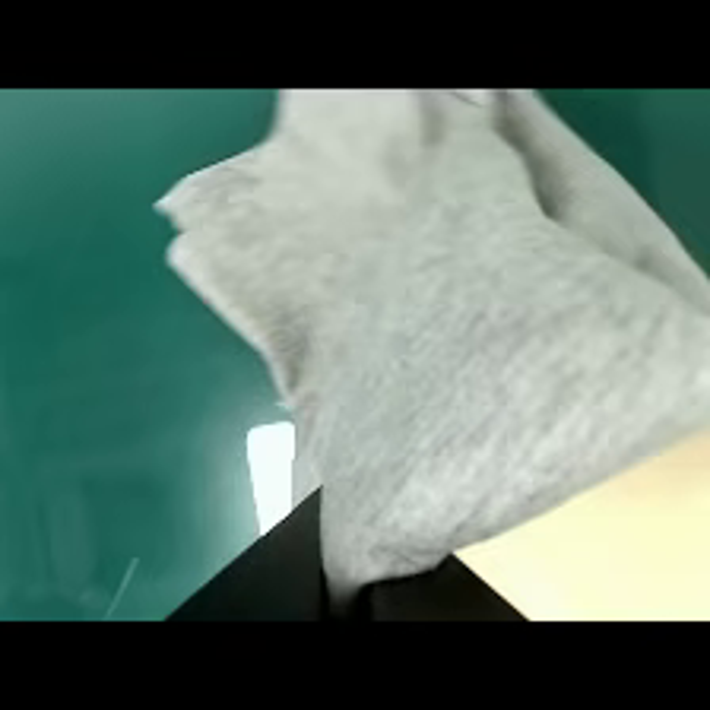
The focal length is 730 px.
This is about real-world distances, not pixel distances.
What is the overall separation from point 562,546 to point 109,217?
280 millimetres

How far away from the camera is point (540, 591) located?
0.32 metres

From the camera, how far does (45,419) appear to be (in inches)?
16.02

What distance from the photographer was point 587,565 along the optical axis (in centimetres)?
31.6

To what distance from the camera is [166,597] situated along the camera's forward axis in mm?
381

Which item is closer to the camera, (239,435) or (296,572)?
(296,572)

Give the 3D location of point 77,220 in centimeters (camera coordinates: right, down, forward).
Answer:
(-12.5, -9.5, 39.4)

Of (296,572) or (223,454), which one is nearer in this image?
(296,572)

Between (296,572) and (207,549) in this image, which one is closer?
(296,572)

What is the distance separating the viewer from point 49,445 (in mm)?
407

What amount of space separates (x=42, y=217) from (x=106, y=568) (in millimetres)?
196

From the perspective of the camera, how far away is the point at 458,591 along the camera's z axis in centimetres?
11.2

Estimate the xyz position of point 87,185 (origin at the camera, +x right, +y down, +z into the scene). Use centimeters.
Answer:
(-11.9, -11.3, 39.2)

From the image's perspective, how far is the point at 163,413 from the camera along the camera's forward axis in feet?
1.26

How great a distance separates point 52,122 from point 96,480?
0.645 feet

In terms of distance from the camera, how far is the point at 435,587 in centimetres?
11.3

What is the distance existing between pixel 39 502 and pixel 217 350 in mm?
139

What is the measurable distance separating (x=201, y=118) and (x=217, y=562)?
8.93 inches

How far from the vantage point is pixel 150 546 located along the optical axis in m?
0.39

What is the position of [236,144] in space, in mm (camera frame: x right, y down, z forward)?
(-36, -124, 360)

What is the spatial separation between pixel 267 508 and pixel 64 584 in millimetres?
130
